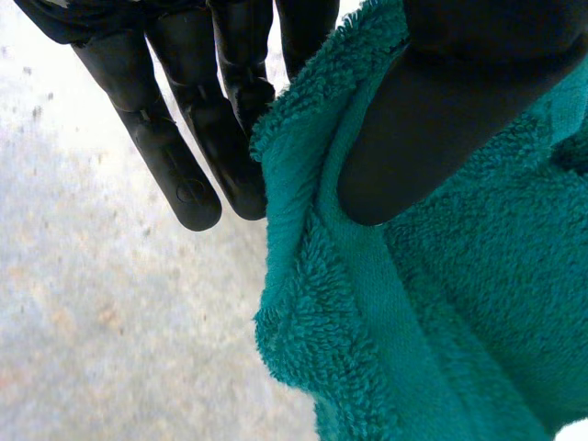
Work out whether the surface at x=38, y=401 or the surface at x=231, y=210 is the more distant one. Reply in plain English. I think the surface at x=231, y=210.
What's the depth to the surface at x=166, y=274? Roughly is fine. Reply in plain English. About 23 inches from the camera.
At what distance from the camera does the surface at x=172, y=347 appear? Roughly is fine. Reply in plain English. Its depth is about 22 inches.
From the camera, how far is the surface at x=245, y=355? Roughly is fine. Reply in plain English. The camera is 23 inches from the surface at x=245, y=355.
